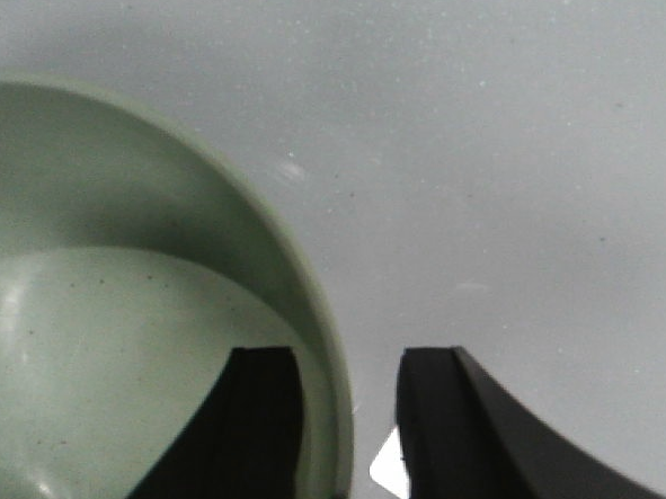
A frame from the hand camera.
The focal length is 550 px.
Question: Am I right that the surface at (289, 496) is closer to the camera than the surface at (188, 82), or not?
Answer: Yep.

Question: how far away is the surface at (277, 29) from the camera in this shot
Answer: Somewhere near 153mm.

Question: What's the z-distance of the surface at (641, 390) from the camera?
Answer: Roughly 149mm from the viewpoint.

